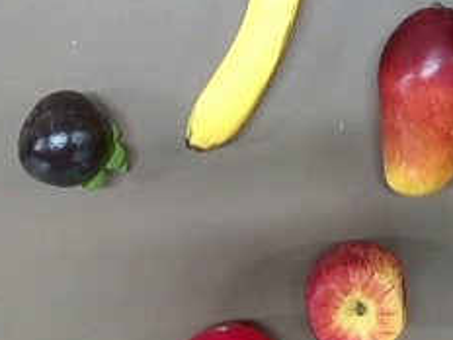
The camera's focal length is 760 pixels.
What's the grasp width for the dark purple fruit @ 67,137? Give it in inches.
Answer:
2.5
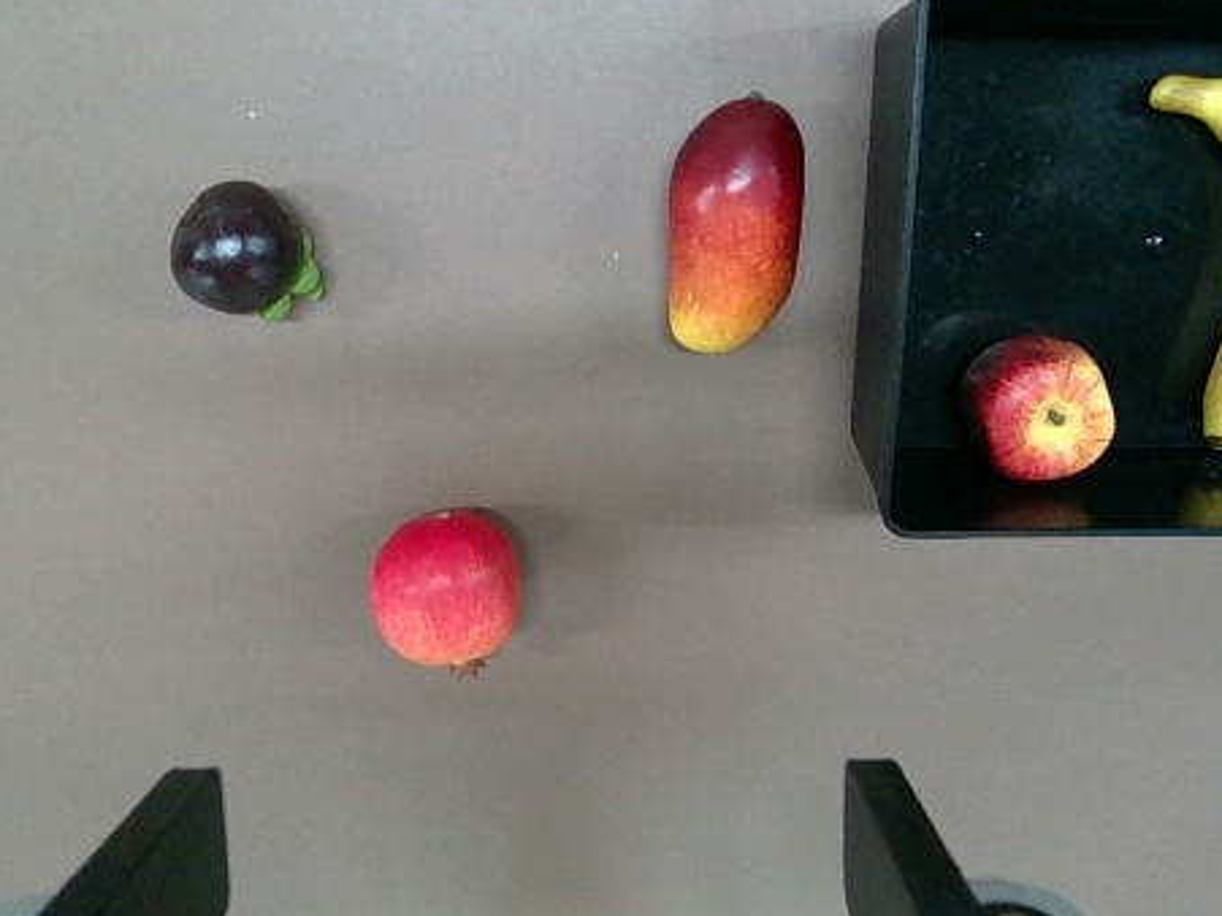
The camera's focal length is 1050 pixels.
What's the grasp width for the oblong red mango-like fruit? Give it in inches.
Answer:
2.4
